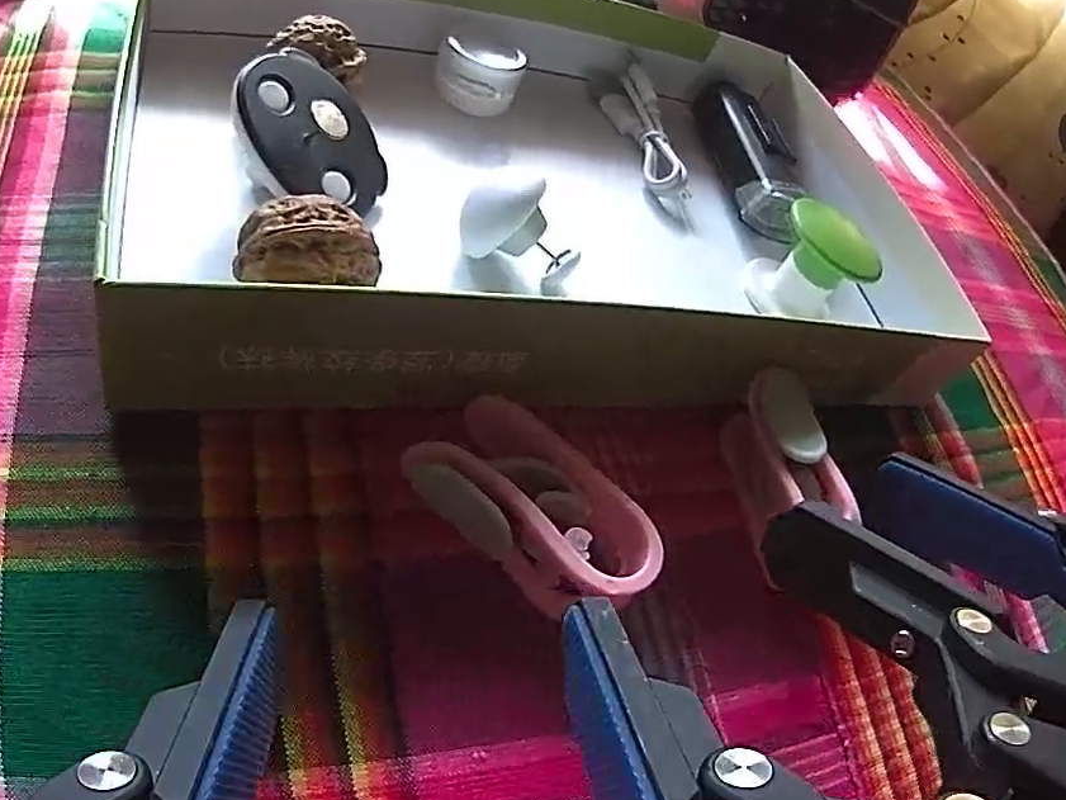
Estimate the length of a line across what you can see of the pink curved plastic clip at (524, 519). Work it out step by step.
Real span ≈ 2.6 cm
Edge pixels: (490, 556), (585, 457)
Span in the image = √((585 − 490)² + (556 − 457)²) = 137 px
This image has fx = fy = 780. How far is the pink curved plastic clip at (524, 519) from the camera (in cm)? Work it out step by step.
Distance = focal length × real span / span in the image = 780 × 2.6 / 137 = 14.8 cm
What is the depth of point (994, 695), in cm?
9.2
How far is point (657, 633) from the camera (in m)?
0.15
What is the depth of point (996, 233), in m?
0.34
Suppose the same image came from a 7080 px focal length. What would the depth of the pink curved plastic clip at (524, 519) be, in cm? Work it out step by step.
Distance = focal length × real span / span in the image = 7080 × 2.6 / 137 = 134.4 cm
